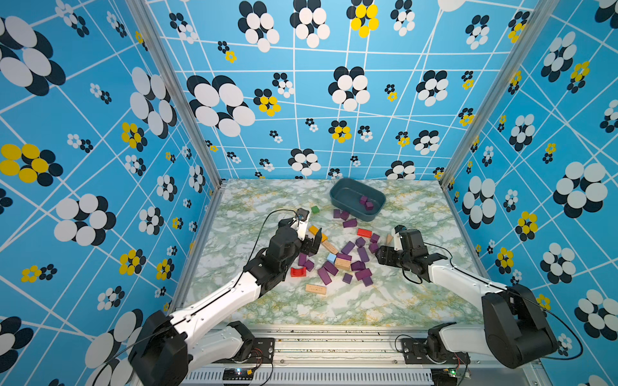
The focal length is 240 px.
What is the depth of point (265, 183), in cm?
123.6
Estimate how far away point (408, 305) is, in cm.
84.4
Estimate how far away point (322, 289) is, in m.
0.869
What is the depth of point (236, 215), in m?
1.101
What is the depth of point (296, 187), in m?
1.210
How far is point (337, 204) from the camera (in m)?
1.070
